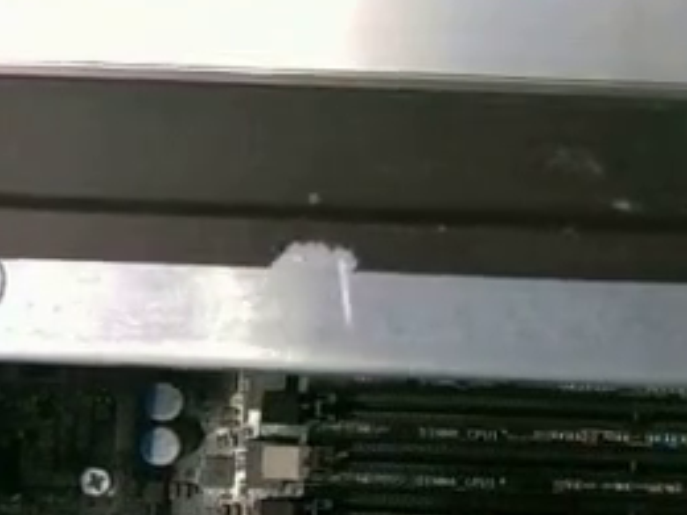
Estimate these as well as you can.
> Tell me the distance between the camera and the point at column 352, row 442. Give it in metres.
0.214 m
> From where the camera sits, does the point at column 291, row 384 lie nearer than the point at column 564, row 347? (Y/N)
N
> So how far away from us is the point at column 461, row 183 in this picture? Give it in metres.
0.067 m
